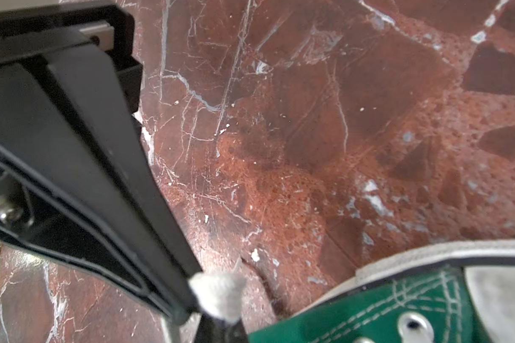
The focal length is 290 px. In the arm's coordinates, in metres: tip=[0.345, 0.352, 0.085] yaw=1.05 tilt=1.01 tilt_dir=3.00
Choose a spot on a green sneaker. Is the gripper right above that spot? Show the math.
Green sneaker: pixel (502, 319)
Where the gripper would land: (213, 314)
Gap right in the picture ≈ 0.079 m
Gap up in the picture ≈ -0.002 m
Picture right, in the arm's axes = (cos(yaw), sin(yaw)) = (cos(1.05), sin(1.05)) = (0.498, 0.867)
Picture up, in the arm's axes = (-sin(yaw), cos(yaw)) = (-0.867, 0.498)
Move = gap right × picture right + gap up × picture up = 0.079 × (0.498, 0.867) + (-0.002) × (-0.867, 0.498) = (0.041, 0.067) m
New position = tip + move = (0.345, 0.352) + (0.041, 0.067) = (0.386, 0.419) m
Length of the move = √(0.041² + 0.067²) = 0.079 m
Lined up (within 0.02 m)? 0.079 ≥ 0.02, so no
